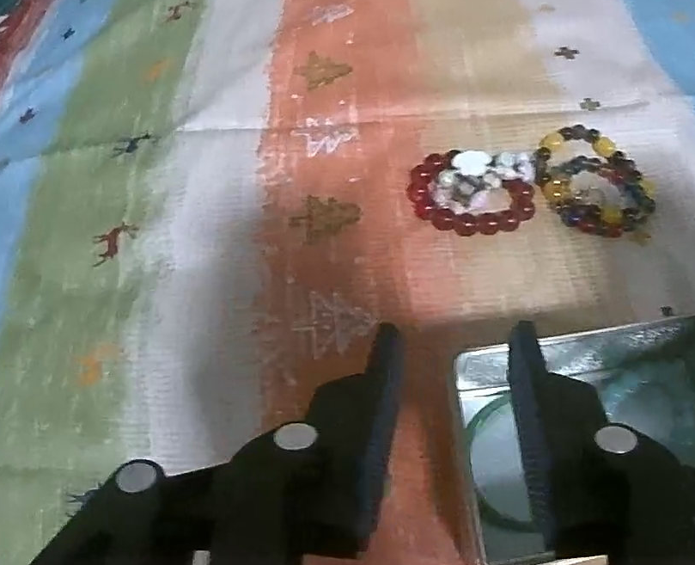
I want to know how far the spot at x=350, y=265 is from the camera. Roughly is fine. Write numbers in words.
Twenty-nine centimetres.

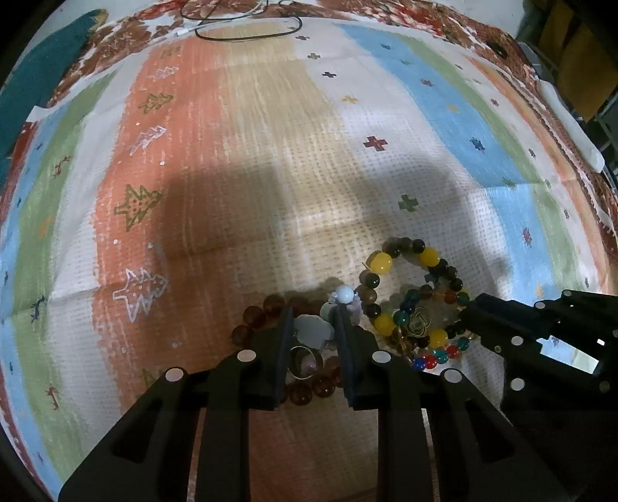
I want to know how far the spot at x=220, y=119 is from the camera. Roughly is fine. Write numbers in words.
Seventeen centimetres.

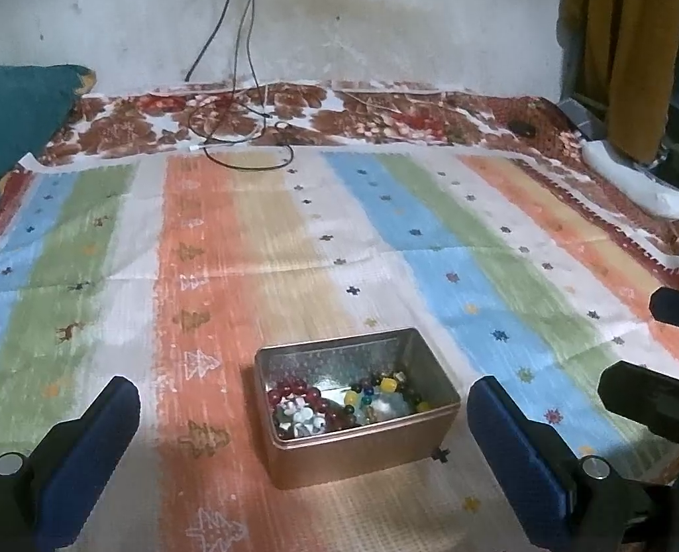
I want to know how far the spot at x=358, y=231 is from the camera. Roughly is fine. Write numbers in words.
Fifty-nine centimetres.

